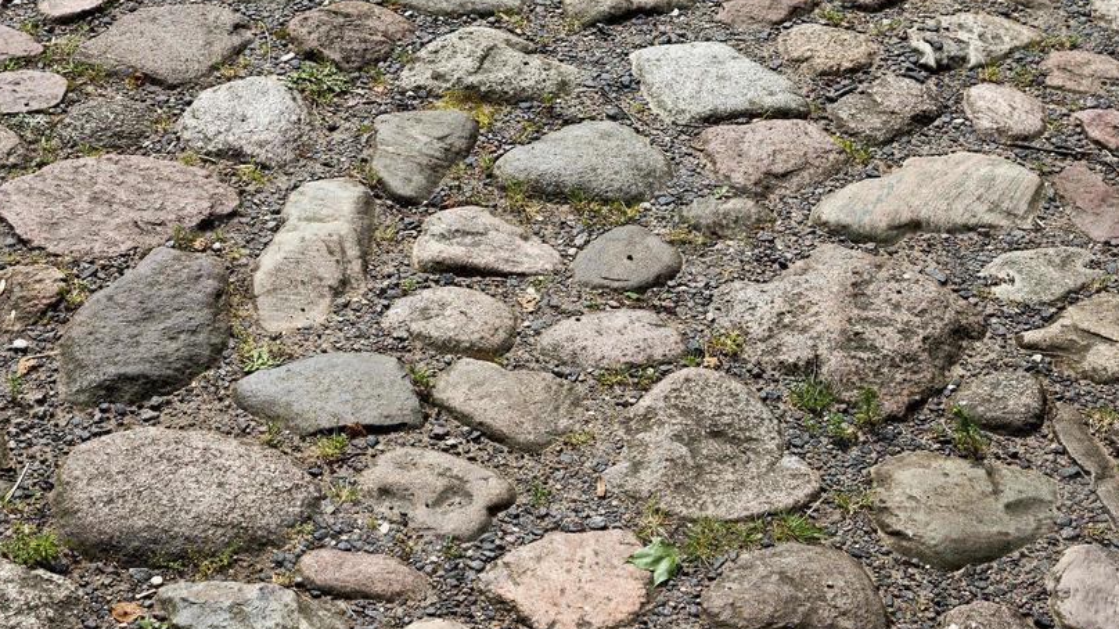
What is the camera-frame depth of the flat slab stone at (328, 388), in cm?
261.7
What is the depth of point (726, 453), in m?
2.482
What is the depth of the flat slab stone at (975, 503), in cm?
239.1
